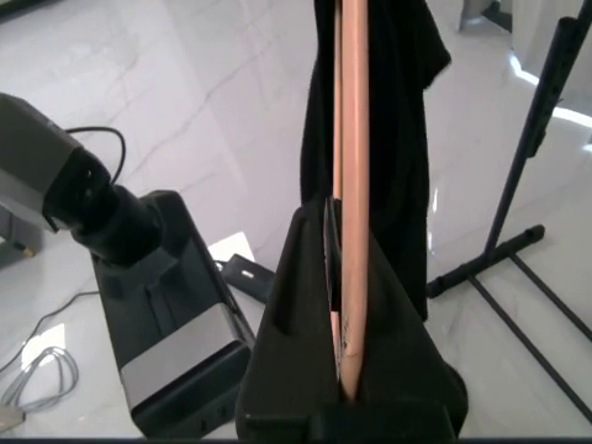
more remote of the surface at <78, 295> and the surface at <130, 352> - the surface at <78, 295>
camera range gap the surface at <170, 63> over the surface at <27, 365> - 0.78 m
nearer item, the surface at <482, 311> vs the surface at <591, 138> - the surface at <482, 311>
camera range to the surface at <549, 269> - 1.11 m
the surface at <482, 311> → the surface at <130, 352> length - 0.96 m
